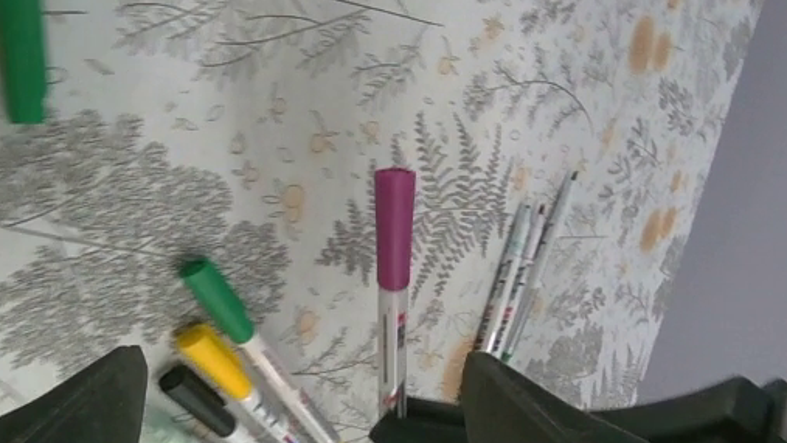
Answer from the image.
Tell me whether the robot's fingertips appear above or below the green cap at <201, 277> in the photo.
below

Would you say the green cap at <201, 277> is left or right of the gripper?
left

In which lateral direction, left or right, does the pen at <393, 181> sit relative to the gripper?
right

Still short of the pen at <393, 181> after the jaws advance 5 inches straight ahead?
no

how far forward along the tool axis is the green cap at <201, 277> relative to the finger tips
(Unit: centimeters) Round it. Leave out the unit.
7

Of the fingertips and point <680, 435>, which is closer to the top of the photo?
the fingertips

